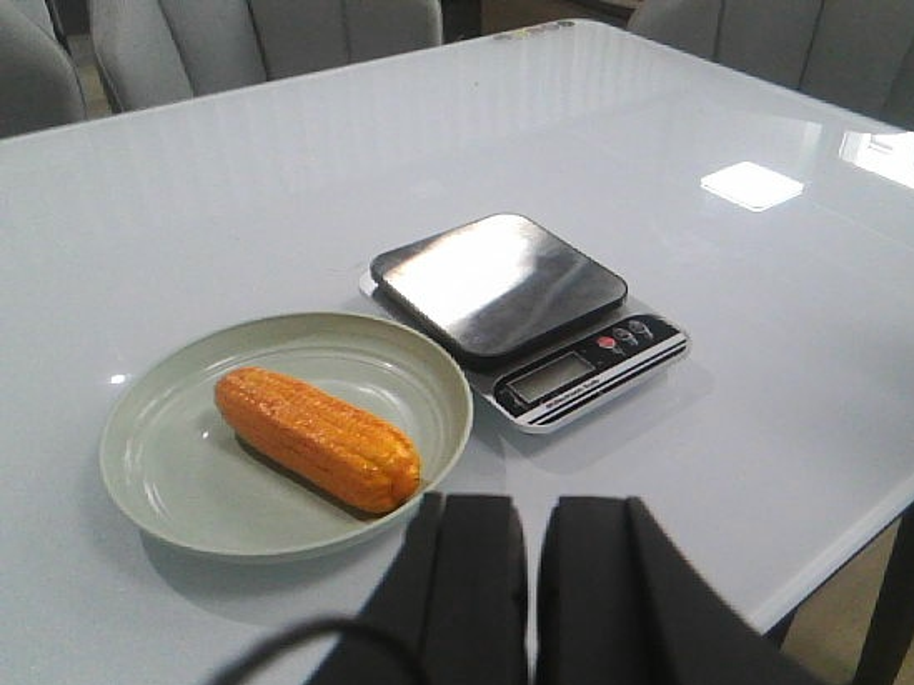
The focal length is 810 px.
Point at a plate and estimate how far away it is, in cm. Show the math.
Location: (178, 474)
Endpoints: (102, 468), (472, 406)
Span in pixels = sqrt((472 - 102)^2 + (468 - 406)^2) = 375 px
True span: about 19.2 cm
Distance = focal length * true span / span in pixels = 810 * 19.2 / 375 = 41.5 cm
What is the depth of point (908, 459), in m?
0.488
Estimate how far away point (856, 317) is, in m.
0.603
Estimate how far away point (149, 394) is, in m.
0.470
